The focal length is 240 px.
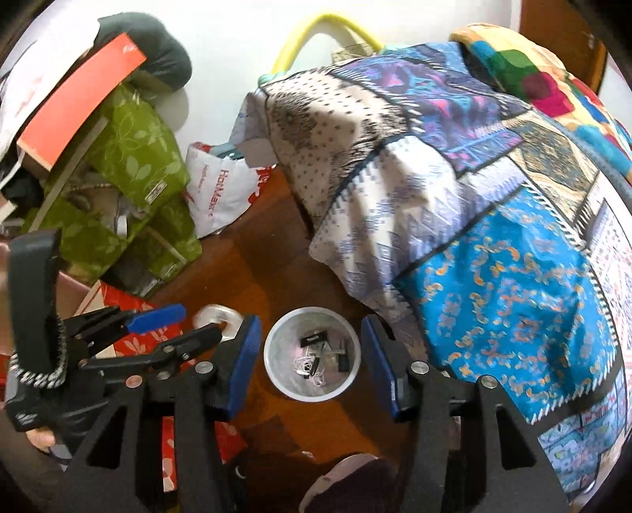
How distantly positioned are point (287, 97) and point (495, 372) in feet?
1.312

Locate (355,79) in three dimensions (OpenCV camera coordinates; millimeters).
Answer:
(60, -232, 244)

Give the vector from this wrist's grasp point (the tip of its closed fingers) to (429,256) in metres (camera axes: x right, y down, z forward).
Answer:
(0.114, -0.041, 0.082)

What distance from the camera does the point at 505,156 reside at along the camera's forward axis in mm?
199

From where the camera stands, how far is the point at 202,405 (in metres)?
0.059

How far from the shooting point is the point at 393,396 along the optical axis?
2.63 inches

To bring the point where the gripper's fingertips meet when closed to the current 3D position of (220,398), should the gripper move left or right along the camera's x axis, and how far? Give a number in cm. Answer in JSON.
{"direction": "left", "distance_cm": 2.9}

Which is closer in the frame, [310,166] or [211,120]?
[310,166]

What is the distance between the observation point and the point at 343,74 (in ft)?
0.869

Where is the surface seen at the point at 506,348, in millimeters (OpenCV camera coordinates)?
(192, 85, 166)

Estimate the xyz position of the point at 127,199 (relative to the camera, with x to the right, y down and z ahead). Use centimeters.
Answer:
(-41.3, -14.0, 43.1)

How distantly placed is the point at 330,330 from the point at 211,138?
0.845 meters

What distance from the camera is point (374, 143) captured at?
19.9 centimetres

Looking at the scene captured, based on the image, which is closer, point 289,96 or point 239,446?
point 289,96

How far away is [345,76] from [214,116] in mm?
730

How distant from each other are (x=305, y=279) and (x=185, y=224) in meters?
0.430

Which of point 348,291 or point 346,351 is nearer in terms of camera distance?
point 348,291

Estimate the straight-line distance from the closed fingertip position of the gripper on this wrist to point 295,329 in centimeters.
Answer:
41.0

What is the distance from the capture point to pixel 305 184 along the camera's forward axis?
1.078 feet

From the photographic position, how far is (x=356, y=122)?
198 mm

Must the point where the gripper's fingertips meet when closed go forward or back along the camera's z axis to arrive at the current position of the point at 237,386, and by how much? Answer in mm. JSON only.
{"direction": "back", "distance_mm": 53}

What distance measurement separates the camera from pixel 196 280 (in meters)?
0.754

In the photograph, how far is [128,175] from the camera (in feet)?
1.219

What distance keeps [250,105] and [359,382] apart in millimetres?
633

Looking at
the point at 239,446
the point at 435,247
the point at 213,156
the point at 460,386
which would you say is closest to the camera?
the point at 460,386

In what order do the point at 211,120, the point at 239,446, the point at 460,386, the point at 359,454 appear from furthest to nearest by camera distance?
the point at 211,120 > the point at 239,446 > the point at 359,454 > the point at 460,386

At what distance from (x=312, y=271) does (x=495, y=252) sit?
1.760 ft
